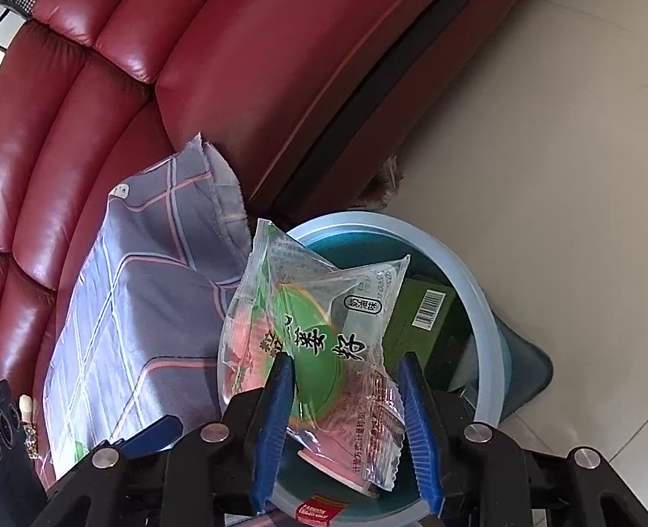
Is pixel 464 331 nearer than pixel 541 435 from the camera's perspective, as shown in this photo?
Yes

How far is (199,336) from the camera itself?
359 mm

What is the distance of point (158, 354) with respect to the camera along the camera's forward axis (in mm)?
310

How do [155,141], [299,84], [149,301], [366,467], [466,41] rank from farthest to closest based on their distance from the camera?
[155,141]
[466,41]
[299,84]
[149,301]
[366,467]

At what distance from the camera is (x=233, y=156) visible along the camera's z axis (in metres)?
0.468

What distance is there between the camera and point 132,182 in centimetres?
52.5

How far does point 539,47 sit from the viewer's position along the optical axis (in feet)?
1.959

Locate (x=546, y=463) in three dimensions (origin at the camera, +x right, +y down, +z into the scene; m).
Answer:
(0.048, 0.043, 0.061)

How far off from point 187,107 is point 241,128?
0.558ft

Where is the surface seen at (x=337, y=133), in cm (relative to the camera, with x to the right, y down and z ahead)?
(1.9, -19.5, 53.5)

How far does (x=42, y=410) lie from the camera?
30.93 inches

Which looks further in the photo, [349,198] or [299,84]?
[349,198]

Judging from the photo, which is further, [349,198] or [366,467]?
[349,198]

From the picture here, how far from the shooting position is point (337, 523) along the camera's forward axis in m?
0.207

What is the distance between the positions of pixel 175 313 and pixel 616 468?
65.8 centimetres

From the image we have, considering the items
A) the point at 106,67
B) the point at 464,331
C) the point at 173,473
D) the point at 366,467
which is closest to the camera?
the point at 173,473

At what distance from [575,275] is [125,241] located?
2.143 ft

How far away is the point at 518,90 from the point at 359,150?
372mm

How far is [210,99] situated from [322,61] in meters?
0.183

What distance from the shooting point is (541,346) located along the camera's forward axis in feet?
1.662

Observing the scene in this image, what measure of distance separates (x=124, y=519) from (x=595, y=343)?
611mm

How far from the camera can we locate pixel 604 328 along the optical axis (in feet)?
1.461

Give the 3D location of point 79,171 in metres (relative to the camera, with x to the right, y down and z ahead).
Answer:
(-0.668, -0.250, 0.830)
